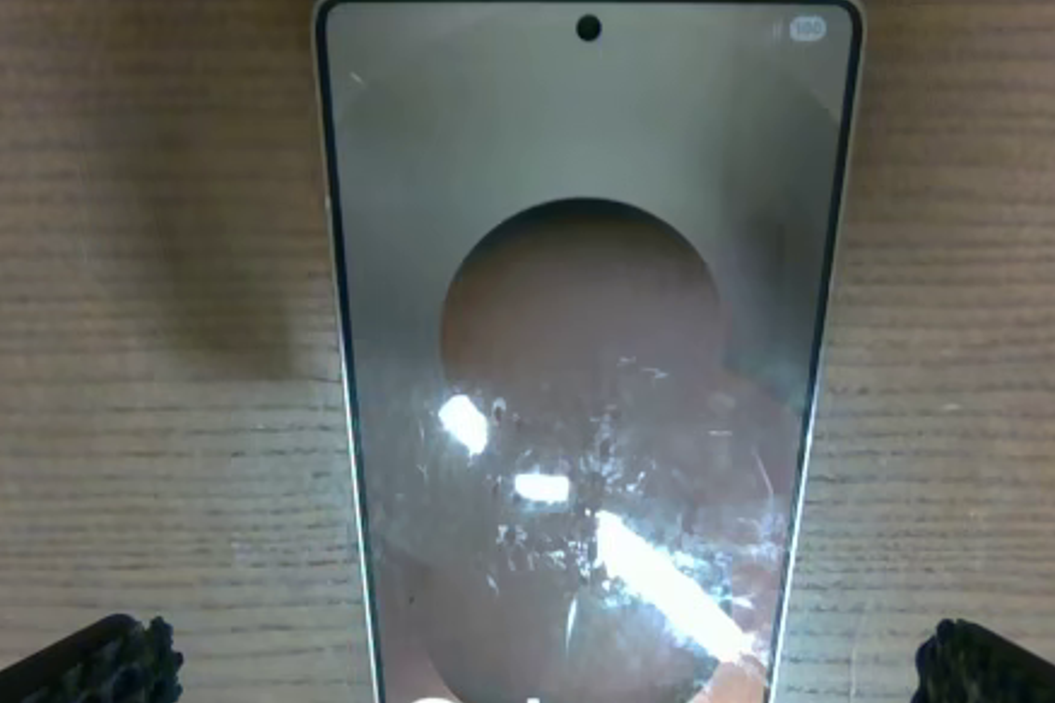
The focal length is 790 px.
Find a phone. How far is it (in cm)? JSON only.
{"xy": [591, 136], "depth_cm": 11.3}
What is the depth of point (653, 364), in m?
0.127
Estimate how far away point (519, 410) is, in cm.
13.0
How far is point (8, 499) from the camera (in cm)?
14.0
